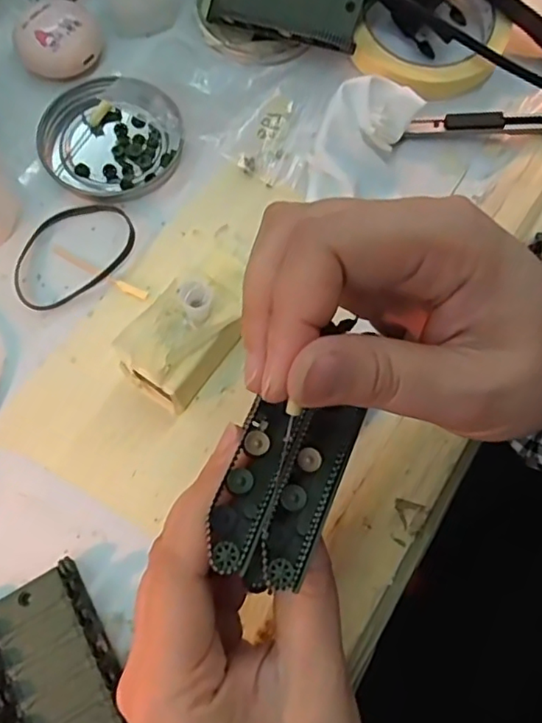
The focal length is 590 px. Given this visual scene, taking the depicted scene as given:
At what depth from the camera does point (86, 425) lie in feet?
0.934

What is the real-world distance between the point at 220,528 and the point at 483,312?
0.321ft

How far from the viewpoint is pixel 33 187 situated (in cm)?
32.6

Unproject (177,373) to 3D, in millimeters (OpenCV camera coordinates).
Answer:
(-41, 5, 262)

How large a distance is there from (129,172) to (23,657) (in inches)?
9.71

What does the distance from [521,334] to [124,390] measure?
18.9 cm

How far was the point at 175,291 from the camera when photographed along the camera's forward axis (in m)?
0.276

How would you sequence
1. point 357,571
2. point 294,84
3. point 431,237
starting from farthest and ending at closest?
point 294,84, point 357,571, point 431,237

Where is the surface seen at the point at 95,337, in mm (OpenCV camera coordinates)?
(-89, -12, 300)

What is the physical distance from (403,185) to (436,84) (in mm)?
67

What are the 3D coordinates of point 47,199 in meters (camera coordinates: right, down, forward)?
(-0.122, -0.088, 0.324)

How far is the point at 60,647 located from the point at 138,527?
2.23 inches

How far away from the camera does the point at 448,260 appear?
6.20 inches

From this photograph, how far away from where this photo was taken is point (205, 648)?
0.173 m

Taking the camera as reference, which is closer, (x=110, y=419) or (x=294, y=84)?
(x=110, y=419)

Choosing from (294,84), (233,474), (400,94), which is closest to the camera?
(233,474)

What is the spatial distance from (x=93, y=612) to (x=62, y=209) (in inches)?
8.11

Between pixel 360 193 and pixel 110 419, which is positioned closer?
pixel 110 419

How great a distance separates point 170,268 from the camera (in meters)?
0.315

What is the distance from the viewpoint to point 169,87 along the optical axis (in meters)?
0.344

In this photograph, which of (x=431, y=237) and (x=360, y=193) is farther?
(x=360, y=193)

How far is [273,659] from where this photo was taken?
18.5 centimetres

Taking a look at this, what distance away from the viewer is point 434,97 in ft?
1.163
